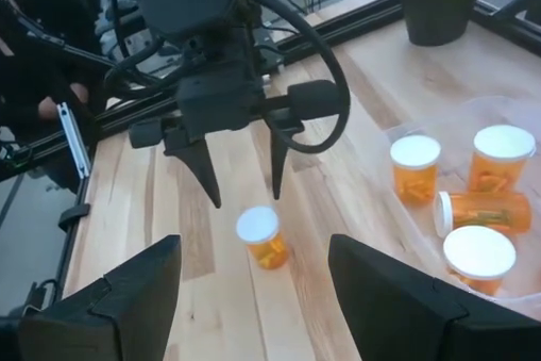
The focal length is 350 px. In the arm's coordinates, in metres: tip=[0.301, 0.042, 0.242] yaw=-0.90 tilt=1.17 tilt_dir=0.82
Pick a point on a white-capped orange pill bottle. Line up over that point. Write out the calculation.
White-capped orange pill bottle: pixel (415, 149)
Spot straight below the gripper: below the image
Offset right in the image ≈ 0.129 m
Offset up in the image ≈ 0.209 m
Image right, in the arm's axes = (cos(yaw), sin(yaw)) = (cos(-0.90), sin(-0.90)) = (0.622, -0.783)
Image up, in the arm's axes = (-sin(yaw), cos(yaw)) = (0.783, 0.622)
Move = offset right · image right + offset up · image up = 0.129 · (0.622, -0.783) + 0.209 · (0.783, 0.622) = (0.244, 0.029) m
Goal = tip + move = (0.301, 0.042) + (0.244, 0.029) = (0.545, 0.071) m
Distance to move = √(0.244² + 0.029²) = 0.246 m
Lined up to begin with (within 0.02 m)? 0.246 ≥ 0.02, so no
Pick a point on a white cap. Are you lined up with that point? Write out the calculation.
White cap: pixel (478, 248)
Spot straight below the gripper: below the image
Offset right in the image ≈ 0.133 m
Offset up in the image ≈ 0.090 m
Image right, in the arm's axes = (cos(yaw), sin(yaw)) = (cos(-0.90), sin(-0.90)) = (0.622, -0.783)
Image up, in the arm's axes = (-sin(yaw), cos(yaw)) = (0.783, 0.622)
Move = offset right · image right + offset up · image up = 0.133 · (0.622, -0.783) + 0.090 · (0.783, 0.622) = (0.153, -0.048) m
Goal = tip + move = (0.301, 0.042) + (0.153, -0.048) = (0.454, -0.006) m
Distance to move = √(0.153² + (-0.048)²) = 0.160 m
Lined up (within 0.02 m)? 0.160 ≥ 0.02, so no
